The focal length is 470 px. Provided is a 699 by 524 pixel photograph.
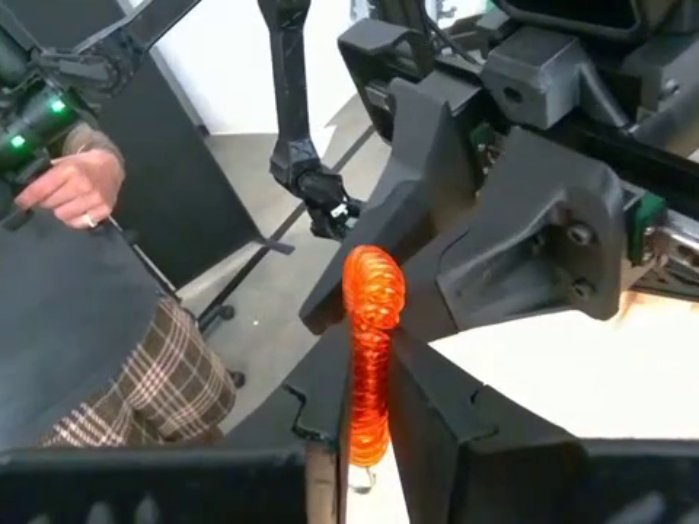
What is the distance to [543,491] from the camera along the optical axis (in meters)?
0.04

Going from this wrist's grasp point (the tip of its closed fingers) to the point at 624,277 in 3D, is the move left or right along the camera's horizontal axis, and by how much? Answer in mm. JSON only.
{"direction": "right", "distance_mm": 65}

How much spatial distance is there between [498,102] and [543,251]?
4.5 cm

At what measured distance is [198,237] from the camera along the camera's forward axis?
7.704 feet

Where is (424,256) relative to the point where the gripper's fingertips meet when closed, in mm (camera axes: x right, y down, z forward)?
(15, -20, 21)

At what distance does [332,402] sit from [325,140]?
3362 mm

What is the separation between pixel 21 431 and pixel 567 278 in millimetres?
874

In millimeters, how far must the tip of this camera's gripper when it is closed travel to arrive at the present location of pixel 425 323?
28

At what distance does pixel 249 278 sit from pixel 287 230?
35.7 centimetres

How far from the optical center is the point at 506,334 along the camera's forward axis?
544mm

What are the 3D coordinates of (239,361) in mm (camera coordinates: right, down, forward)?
(-466, 420, 1971)

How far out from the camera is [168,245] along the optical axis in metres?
2.27

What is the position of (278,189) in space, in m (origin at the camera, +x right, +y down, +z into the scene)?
(-0.446, -0.453, 2.948)

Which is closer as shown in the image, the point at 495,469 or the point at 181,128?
the point at 495,469

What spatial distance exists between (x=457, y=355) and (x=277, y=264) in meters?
1.90

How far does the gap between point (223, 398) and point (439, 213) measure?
1074 mm

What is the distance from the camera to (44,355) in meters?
0.73

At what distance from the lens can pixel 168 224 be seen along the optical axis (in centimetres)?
221.8

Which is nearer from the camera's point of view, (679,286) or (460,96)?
(460,96)

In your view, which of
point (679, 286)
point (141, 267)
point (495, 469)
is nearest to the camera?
point (495, 469)

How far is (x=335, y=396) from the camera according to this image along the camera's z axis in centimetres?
7.0

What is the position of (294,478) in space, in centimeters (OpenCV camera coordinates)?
(-0.4, 1.6, 3.4)

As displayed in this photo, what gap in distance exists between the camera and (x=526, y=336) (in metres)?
0.53

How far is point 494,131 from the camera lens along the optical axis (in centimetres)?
15.0

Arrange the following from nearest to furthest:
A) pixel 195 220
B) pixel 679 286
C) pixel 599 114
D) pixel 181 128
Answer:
pixel 599 114, pixel 679 286, pixel 181 128, pixel 195 220

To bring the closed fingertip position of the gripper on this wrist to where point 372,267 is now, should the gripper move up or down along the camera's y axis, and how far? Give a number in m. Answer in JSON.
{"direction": "up", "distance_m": 0.017}

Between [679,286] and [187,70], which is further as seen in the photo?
[187,70]
